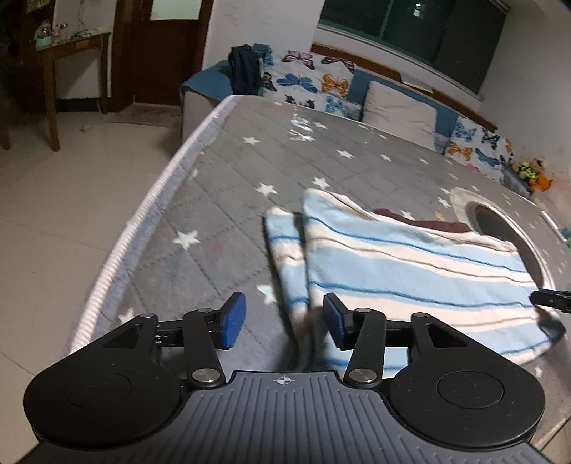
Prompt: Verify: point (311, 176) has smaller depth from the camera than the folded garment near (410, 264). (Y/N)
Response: N.

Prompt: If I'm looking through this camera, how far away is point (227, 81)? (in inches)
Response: 45.1 inches.

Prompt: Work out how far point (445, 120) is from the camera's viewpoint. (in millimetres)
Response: 1718 millimetres.

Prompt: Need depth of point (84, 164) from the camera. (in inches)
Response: 51.1 inches.

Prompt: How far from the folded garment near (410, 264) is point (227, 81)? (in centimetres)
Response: 127.3 centimetres.

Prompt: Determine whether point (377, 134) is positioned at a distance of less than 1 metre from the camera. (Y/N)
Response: Y.

